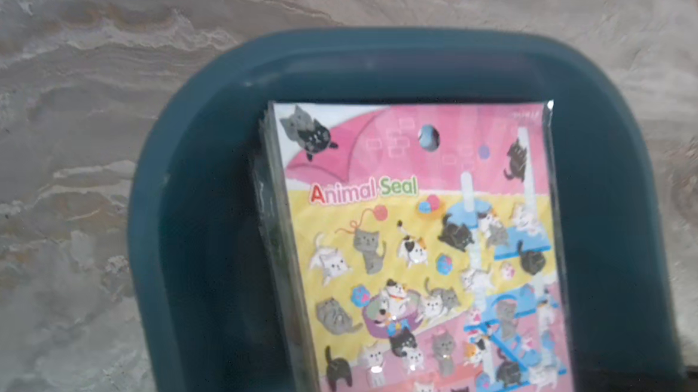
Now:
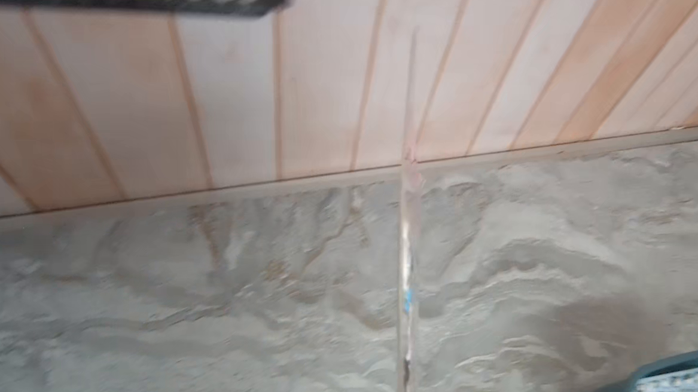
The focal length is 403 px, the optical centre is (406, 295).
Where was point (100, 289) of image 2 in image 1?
out of view
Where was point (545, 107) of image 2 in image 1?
out of view
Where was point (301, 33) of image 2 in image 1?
out of view
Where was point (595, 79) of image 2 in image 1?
out of view
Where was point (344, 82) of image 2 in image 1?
out of view
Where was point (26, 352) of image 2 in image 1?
out of view
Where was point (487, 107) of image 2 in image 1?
out of view
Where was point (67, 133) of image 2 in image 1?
out of view
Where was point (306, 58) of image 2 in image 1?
out of view
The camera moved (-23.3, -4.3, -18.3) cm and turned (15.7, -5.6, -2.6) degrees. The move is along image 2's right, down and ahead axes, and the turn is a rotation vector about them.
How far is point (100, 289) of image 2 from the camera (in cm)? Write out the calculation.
Match in image 1: out of view, so can't triangulate
Depth by eye ≈ 31.1 cm
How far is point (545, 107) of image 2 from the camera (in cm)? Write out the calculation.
Match in image 1: out of view, so can't triangulate
Depth by eye ≈ 46.1 cm
